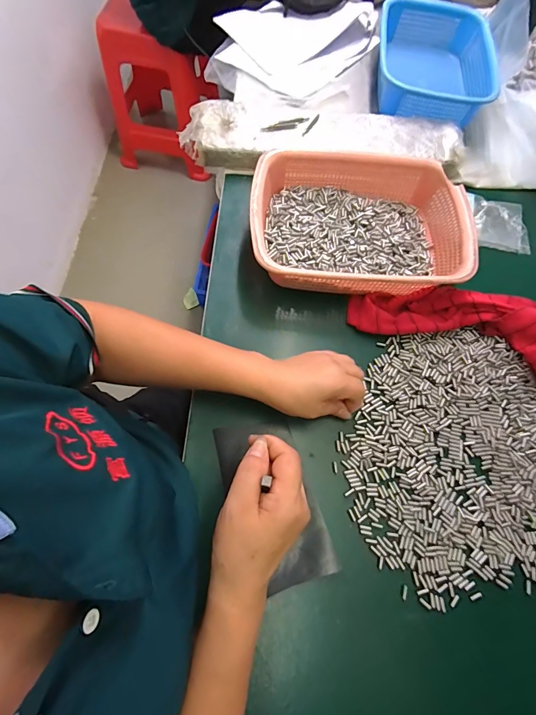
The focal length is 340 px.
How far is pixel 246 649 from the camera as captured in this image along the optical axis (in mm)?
258

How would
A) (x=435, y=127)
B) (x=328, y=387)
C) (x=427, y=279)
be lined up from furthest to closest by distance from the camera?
(x=435, y=127) > (x=427, y=279) > (x=328, y=387)

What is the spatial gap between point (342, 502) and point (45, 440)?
313 millimetres

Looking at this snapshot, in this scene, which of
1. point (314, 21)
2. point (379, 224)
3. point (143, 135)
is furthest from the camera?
point (143, 135)

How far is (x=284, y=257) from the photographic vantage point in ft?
1.534

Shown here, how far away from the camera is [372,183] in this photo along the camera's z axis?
0.545m

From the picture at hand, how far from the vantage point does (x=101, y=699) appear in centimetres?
18.0

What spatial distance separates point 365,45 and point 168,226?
1.018 m

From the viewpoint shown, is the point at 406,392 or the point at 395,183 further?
the point at 395,183

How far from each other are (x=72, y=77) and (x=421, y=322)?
5.347ft

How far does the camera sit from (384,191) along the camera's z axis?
0.554m

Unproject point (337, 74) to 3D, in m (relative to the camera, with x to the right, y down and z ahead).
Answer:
(0.137, -0.555, 0.676)

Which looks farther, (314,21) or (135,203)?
(135,203)

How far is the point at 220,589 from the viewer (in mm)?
258

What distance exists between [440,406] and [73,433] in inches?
16.20

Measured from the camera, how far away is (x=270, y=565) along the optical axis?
267mm

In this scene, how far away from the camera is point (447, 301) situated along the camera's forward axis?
478 millimetres

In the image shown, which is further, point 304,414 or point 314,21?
point 314,21

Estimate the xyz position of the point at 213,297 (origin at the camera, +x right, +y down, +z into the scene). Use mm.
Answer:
(-76, -84, 482)

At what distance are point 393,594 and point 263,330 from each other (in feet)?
1.117

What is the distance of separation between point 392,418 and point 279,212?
327 millimetres

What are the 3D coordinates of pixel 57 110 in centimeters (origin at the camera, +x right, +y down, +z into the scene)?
(-59.3, -69.4, 96.8)

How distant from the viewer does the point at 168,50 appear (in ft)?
3.770
